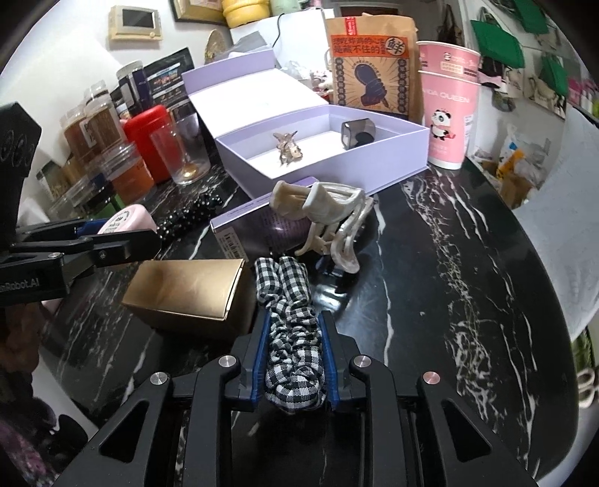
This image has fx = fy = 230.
is the black-and-white checked scrunchie at (290, 337) further away than 20 centimetres from cam
A. No B. Yes
Answer:
A. No
Give me the range from the camera to the gold box at (187, 290).
A. 37 centimetres B. 14 centimetres C. 62 centimetres D. 23 centimetres
Answer:
B. 14 centimetres
The gold box at (187, 290) and point (265, 142): distance?
A. 50 centimetres B. 31 centimetres C. 80 centimetres
Answer:
B. 31 centimetres
Which is more close to camera, point (343, 251) or point (265, 142)?
A. point (343, 251) B. point (265, 142)
Answer:
A. point (343, 251)
Which would the camera see as farther away: point (306, 317) or point (158, 167)?
A. point (158, 167) B. point (306, 317)
Answer:
A. point (158, 167)
